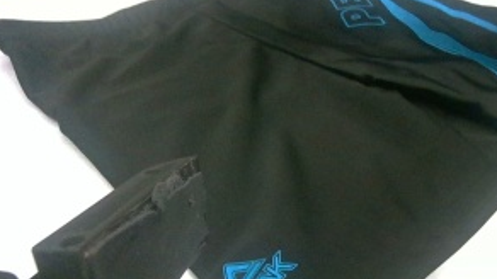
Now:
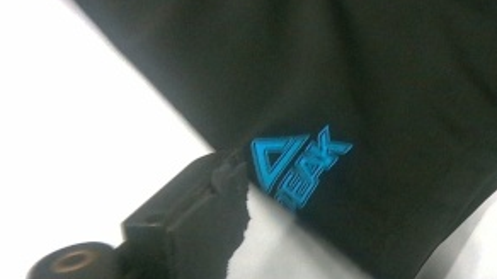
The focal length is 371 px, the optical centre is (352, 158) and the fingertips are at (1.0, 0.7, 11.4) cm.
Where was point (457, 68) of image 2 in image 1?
[384, 194]
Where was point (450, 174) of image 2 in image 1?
out of view
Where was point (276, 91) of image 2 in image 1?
[243, 224]
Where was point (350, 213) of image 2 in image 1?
out of view
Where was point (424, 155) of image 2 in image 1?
[354, 266]
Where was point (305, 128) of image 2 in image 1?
[263, 252]
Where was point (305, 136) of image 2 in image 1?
[263, 259]
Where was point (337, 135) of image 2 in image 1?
[287, 256]
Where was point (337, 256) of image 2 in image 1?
out of view
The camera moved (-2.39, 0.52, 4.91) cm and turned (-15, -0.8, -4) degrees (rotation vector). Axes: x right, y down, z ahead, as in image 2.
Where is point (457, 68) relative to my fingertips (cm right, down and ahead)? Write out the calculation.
Same point in image 1: (384, 194)
Lens distortion: small
Without the rotation = (384, 194) rotated by (15, 0.8, 4) degrees = (390, 99)
Shift in x = 390 - 457 = -67 px
Pixels from centre = 390 - 352 = 38 px
Depth = (focal length × move right - pixels from centre × move ahead) / shift = (371 × (-2.39) - 38 × 4.91) / (-67) = (-886.69 - 186.58) / (-67) = -1073.27 / (-67) = 16.0 cm
Right of the camera = (x - centre x) × depth / focal length = (457 - 352) × 16.0 / 371 = 4.5 cm
Down from the camera = (y - centre y) × depth / focal length = (68 - 158) × 16.0 / 371 = -3.9 cm
From the fingertips = (right, down, depth) - fingertips = (4.5, -3.9, 16.0) - (1.0, 0.7, 11.4) = (3.5, -4.6, 4.6) cm
Is that point where the fingertips would close? no
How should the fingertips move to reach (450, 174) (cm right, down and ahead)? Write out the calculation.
Same point in image 1: out of view, so can't triangulate
Depth ≈ 12.9 cm
Right of the camera = (x - centre x) × depth / focal length = (450 - 352) × 12.9 / 371 = 3.4 cm
Down from the camera = (y - centre y) × depth / focal length = (174 - 158) × 12.9 / 371 = 0.6 cm
From the fingertips = (right, down, depth) - fingertips = (3.4, 0.6, 12.9) - (1.0, 0.7, 11.4) = (2.4, -0.1, 1.5) cm
Is that point where the fingertips would close? no
